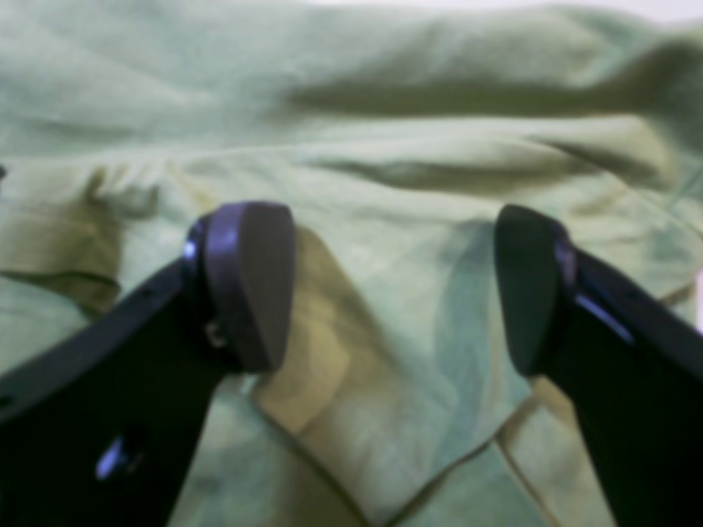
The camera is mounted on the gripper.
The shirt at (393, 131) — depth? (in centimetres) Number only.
11.5
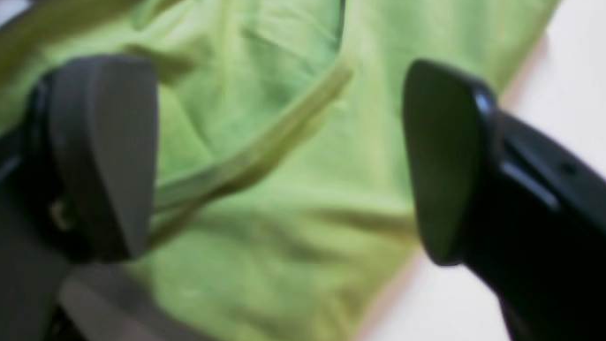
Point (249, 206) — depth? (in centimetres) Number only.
18.9
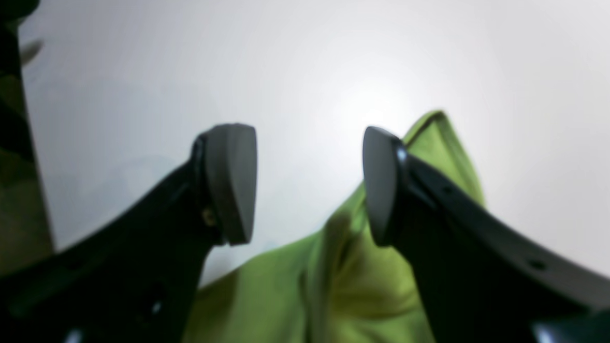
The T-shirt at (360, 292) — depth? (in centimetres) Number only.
17.1
